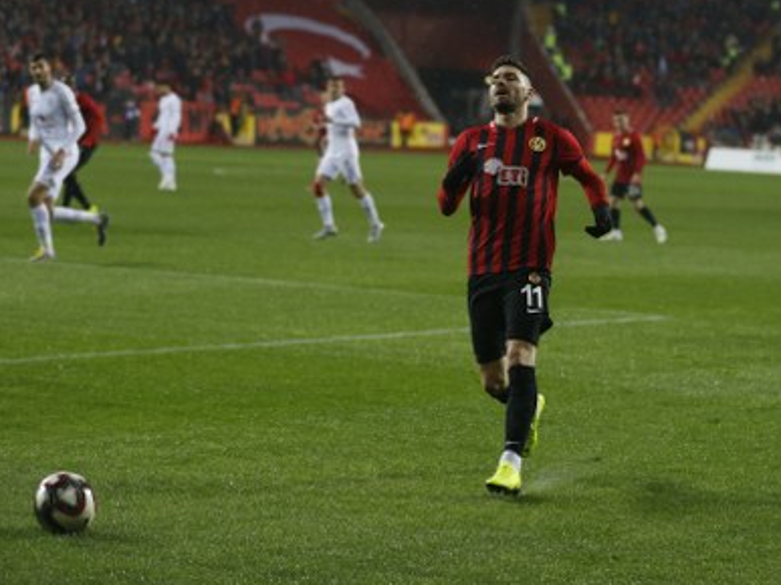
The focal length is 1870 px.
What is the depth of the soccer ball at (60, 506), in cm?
833.6
